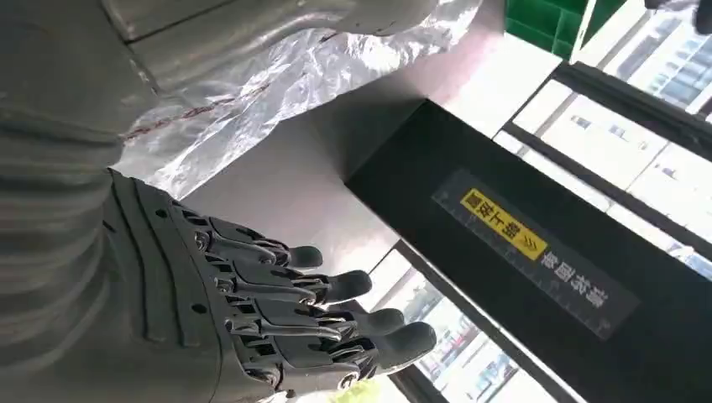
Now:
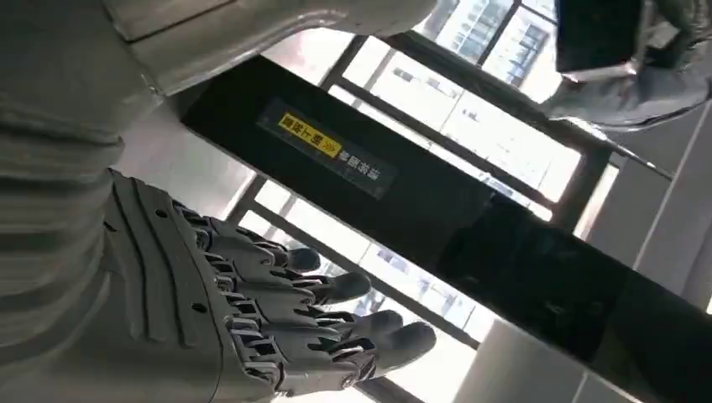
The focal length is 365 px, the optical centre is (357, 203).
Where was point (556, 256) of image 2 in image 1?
out of view
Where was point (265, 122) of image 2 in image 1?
[443, 198]
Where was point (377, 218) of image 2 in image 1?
[597, 369]
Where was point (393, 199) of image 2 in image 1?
[629, 344]
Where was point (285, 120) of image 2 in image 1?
[469, 198]
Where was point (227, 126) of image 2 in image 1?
[395, 197]
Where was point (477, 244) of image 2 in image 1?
out of view
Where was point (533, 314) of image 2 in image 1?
out of view
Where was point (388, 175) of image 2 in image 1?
[622, 304]
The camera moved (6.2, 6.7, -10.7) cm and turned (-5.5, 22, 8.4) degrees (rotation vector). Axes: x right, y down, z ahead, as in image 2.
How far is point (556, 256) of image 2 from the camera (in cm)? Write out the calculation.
In image 1: out of view, so can't triangulate
Depth by eye ≈ 47.8 cm
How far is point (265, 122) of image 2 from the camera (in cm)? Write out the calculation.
In image 1: (443, 198)
Lens distortion: small
Without the rotation = (443, 198) rotated by (5.5, -22, -8.4) degrees = (297, 161)
Shift in y = 161 - 122 = 39 px
Pixels from centre = 161 - 203 = -42 px
Depth = (focal length · move down - pixels from centre · move ahead) / shift = (365 · 6.7 - (-42) · (-10.7)) / 39 = (2445.5 - 449.4) / 39 = 1996.1 / 39 = 51.2 cm
